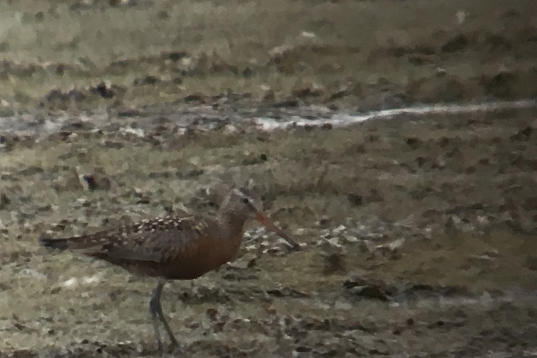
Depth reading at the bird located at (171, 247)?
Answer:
4.6 feet.
